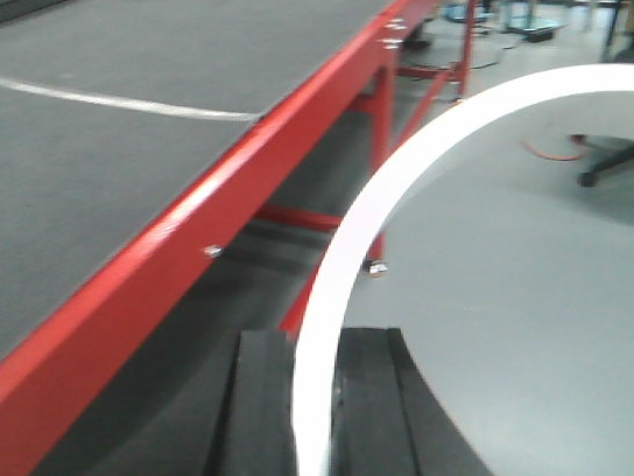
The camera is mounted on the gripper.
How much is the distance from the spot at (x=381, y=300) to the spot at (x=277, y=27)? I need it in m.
1.39 m
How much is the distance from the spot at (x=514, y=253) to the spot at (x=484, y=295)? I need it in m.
0.33 m
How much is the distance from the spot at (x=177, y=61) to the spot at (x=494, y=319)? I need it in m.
1.57 m
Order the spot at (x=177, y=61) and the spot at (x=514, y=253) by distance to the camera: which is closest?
The spot at (x=177, y=61)
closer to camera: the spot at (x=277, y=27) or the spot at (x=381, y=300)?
The spot at (x=277, y=27)
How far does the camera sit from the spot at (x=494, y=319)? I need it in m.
2.12 m
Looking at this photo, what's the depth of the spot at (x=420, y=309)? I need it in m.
2.17 m
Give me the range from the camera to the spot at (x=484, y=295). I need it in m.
2.21 m
